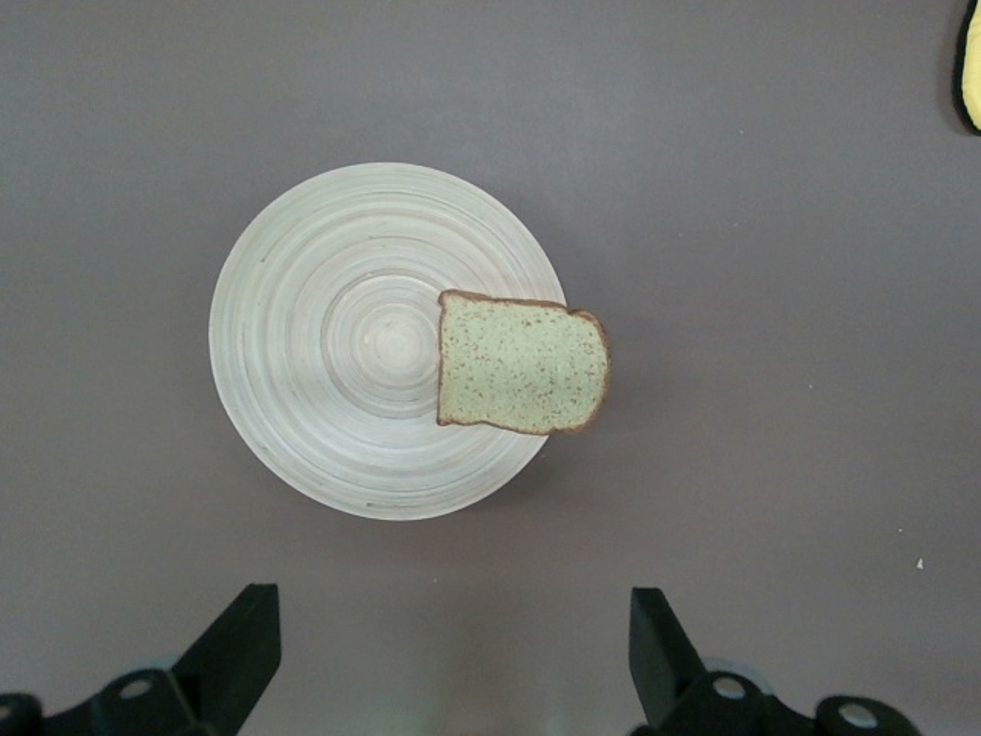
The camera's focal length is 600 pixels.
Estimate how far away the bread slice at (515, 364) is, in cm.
49.8
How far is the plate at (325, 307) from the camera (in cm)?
50.3
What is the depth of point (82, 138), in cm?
48.5
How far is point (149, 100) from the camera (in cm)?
48.0
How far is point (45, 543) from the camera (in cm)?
56.3
